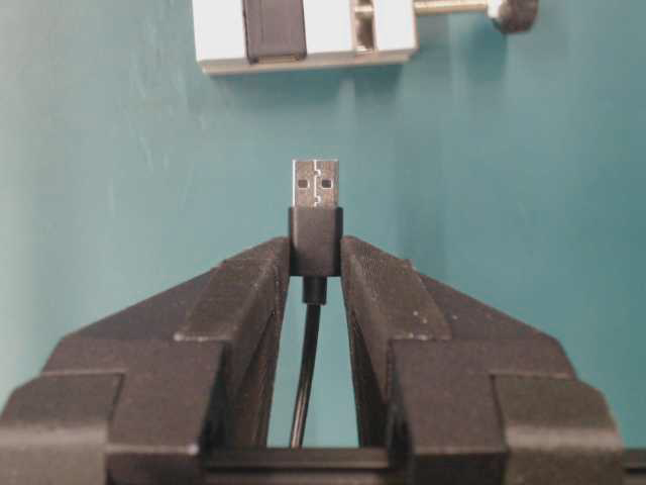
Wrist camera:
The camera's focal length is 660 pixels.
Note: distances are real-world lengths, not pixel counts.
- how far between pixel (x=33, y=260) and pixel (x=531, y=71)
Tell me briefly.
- Roughly 166 mm in a straight line.
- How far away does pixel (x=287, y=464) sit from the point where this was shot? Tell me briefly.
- 72 mm.
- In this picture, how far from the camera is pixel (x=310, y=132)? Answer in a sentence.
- That's 204 mm.
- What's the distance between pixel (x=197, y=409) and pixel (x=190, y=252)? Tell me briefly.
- Roughly 135 mm in a straight line.
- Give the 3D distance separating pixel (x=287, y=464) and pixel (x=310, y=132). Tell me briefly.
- About 145 mm.
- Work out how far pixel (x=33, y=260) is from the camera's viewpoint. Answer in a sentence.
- That's 198 mm.
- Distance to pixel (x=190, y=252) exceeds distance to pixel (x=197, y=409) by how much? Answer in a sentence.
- That's about 131 mm.
